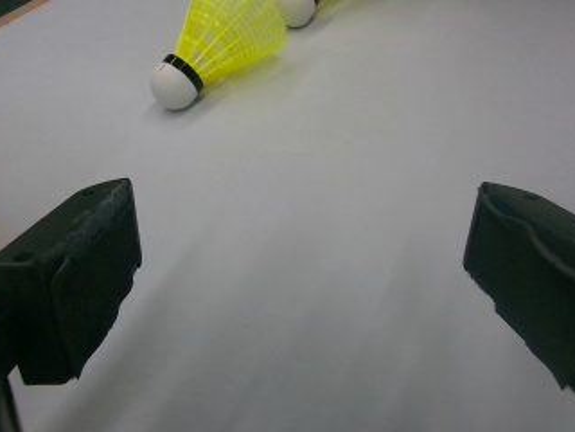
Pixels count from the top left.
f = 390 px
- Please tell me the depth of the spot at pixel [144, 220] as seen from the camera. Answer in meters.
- roughly 0.18 m
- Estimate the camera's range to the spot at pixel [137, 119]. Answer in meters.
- roughly 0.23 m
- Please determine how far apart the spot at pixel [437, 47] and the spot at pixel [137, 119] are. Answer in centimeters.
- roughly 19 cm
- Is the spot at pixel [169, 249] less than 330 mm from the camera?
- yep
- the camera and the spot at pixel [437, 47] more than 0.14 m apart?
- yep
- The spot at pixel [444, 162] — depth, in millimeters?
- roughly 176 mm
